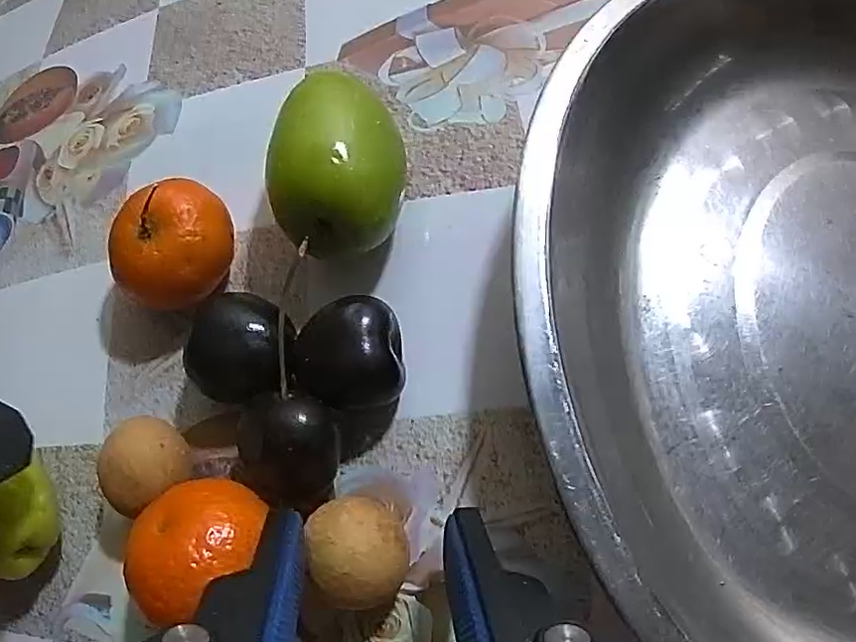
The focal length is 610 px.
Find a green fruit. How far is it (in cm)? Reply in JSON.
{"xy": [333, 164], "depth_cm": 13.7}
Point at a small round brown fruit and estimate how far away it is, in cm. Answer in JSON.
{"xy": [146, 456], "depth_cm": 14.2}
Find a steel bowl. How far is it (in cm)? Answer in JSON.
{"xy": [835, 335], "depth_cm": 12.8}
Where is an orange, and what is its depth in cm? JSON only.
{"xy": [201, 528], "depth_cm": 12.4}
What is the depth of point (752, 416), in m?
0.129
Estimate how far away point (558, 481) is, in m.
0.108
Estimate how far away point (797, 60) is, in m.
0.142
